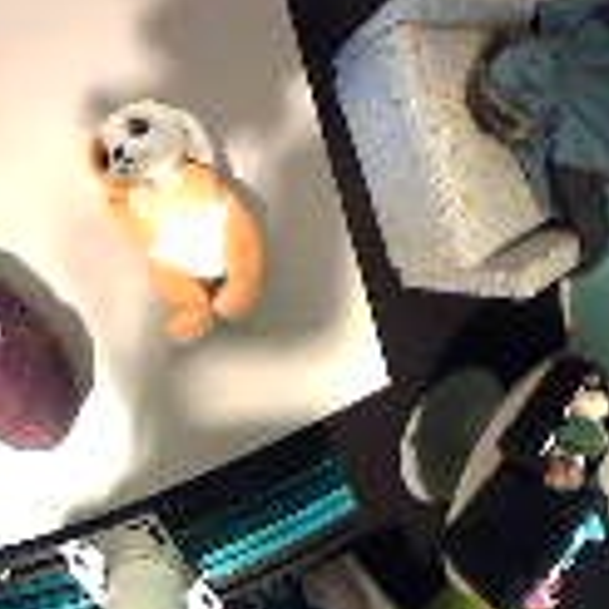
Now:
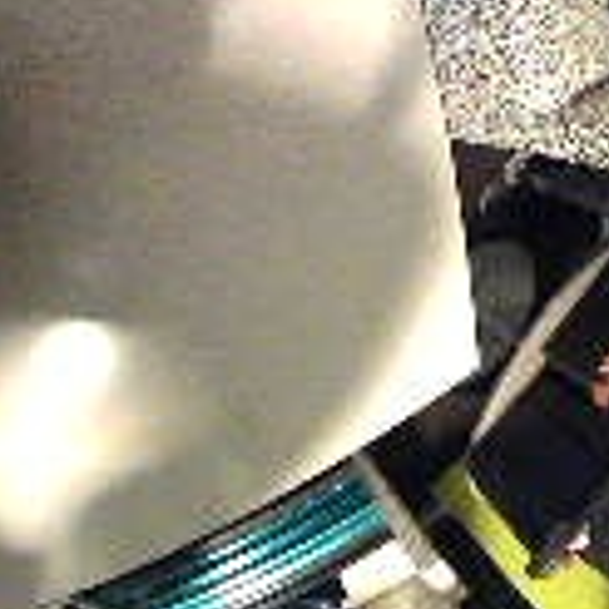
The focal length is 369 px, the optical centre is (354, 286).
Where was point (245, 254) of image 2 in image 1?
[301, 321]
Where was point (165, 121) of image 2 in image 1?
[286, 283]
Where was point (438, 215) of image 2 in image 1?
[361, 314]
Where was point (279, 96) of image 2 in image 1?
[313, 279]
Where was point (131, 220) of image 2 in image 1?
[274, 307]
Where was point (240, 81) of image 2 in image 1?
[304, 275]
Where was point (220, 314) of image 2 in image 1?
[292, 338]
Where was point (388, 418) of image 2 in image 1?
[348, 398]
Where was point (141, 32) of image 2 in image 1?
[281, 261]
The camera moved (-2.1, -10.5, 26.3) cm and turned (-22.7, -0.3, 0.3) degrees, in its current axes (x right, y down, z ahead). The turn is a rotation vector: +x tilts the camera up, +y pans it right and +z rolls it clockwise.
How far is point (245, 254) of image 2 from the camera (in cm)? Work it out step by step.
In image 1: (301, 321)
Lens distortion: small
With the camera's turn undone = (301, 321) rotated by (22.7, 0.3, -0.3) degrees = (301, 172)
Parallax in y = 172 − 254 = -82 px
Pixels from centre = 172 − 286 = -114 px
Depth = (focal length × move down − pixels from centre × move ahead) / parallax = (369 × (-10.5) − (-114) × 26.3) / (-82) = (-3874.5 − (-2998.2)) / (-82) = -876.3 / (-82) = 10.7 cm
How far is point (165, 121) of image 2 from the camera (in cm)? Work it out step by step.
In image 1: (286, 283)
Lens distortion: too large to triangulate
Depth ≈ 8.2 cm
